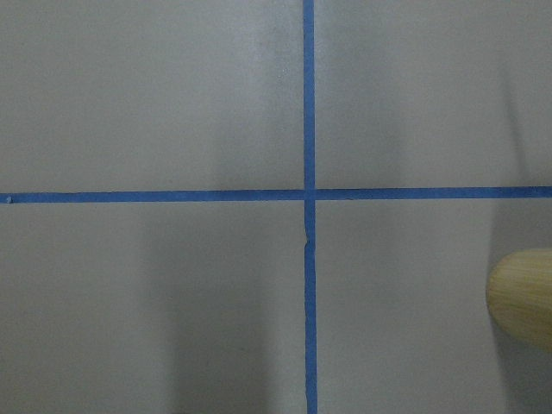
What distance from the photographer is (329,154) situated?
0.368m

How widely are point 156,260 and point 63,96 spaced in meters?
0.181

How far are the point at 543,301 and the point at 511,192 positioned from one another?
0.385 ft

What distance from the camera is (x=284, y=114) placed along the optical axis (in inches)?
14.62

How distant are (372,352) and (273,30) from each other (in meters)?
0.310

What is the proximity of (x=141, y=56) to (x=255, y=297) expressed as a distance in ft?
0.826

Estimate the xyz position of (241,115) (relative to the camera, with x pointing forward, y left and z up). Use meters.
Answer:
(0.373, 0.033, 0.085)

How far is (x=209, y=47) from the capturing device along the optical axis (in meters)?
0.378

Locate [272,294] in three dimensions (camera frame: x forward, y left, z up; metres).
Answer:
(0.362, 0.003, -0.081)

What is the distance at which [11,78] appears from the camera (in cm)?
38.3

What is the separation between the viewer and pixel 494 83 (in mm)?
365

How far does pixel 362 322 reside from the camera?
35.7 cm

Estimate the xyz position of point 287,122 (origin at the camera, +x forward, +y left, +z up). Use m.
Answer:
(0.371, -0.011, 0.077)

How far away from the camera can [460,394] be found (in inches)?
13.77

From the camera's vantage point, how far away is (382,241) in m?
0.361

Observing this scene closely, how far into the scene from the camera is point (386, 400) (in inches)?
13.87

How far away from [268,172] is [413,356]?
0.691 feet

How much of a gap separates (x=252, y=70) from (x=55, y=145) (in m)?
0.200
